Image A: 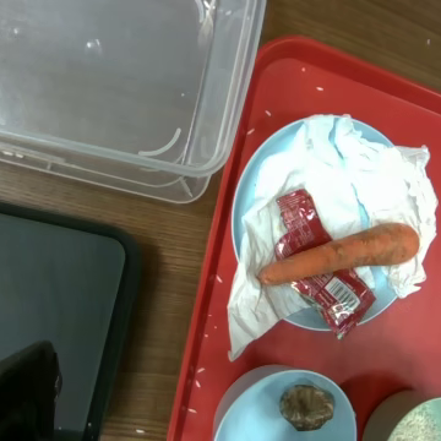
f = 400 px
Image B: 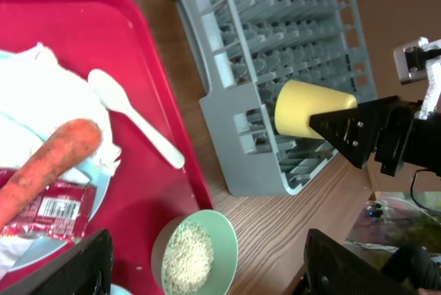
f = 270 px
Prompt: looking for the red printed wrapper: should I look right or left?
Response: Left.

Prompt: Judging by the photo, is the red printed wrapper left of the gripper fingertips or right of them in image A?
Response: Right.

